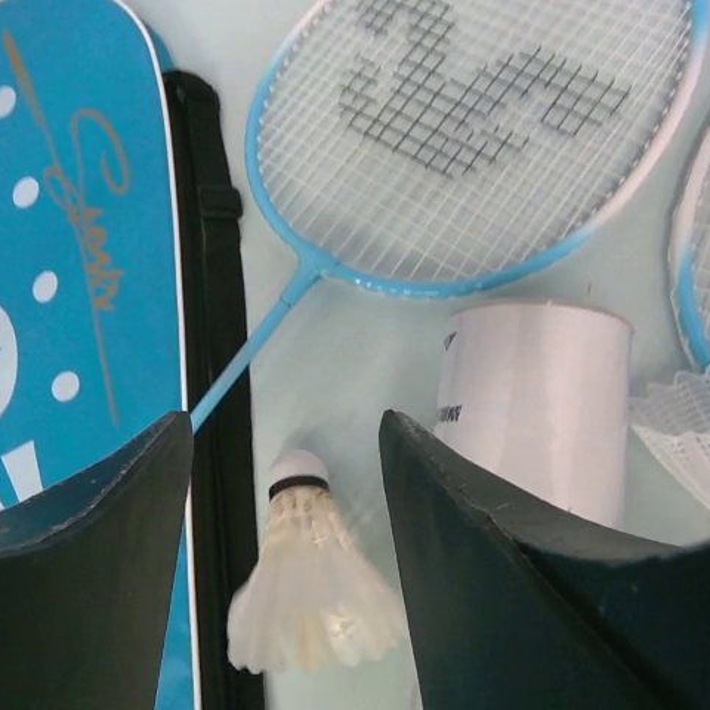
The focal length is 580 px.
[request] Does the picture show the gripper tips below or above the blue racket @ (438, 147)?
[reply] In the picture, the gripper tips are below the blue racket @ (438, 147).
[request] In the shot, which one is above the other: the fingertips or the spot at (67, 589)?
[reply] In the shot, the fingertips are above the spot at (67, 589).
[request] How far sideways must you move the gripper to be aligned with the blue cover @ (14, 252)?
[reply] 6.3 inches to the left to line up with the blue cover @ (14, 252).
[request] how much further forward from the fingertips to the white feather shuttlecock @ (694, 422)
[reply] 0.8 inches from the fingertips.
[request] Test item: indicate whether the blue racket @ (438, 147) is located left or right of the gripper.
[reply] It's right for the blue racket @ (438, 147).
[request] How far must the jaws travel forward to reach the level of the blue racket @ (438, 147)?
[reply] Something like 6.9 inches.
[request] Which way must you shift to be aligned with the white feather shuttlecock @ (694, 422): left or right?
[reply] Right, I think.
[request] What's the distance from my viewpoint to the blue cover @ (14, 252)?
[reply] 13.2 inches or so.
